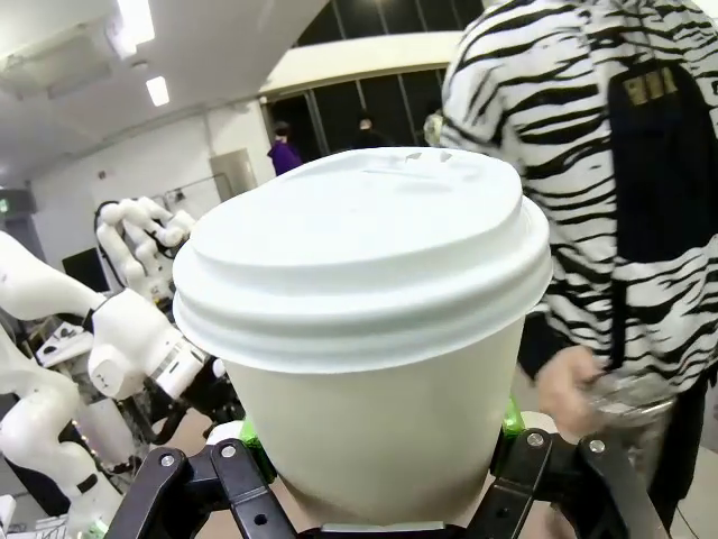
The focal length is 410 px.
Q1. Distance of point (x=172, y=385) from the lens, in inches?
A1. That's 20.3in.

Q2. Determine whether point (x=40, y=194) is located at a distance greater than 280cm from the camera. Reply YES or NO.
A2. YES

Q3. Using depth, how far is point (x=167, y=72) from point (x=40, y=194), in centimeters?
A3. 342.8cm

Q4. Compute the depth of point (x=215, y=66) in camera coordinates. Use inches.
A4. 143.6in.

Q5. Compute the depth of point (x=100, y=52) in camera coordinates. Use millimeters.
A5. 2096mm, roughly.

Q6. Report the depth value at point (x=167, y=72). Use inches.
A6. Somewhere near 126.0in.

